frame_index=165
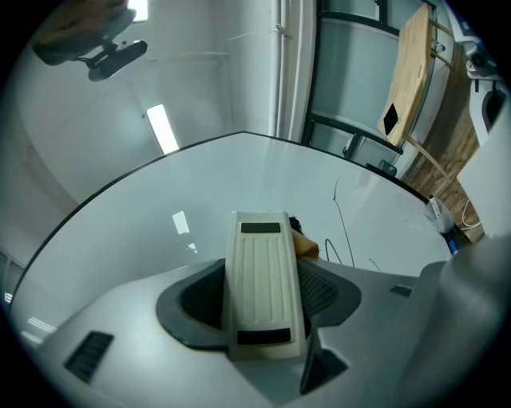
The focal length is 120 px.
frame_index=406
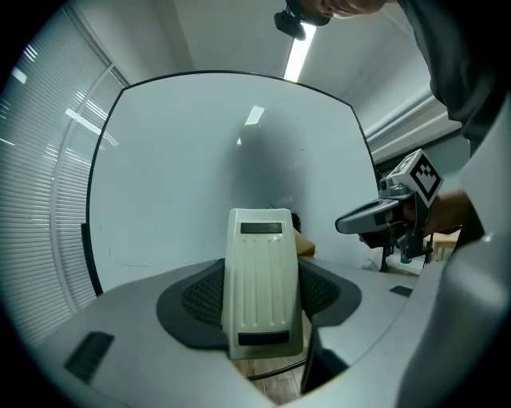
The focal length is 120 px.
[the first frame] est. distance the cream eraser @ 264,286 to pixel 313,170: 29 centimeters.
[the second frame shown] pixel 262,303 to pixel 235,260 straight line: 3 centimeters.
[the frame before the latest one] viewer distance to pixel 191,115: 152 centimeters.
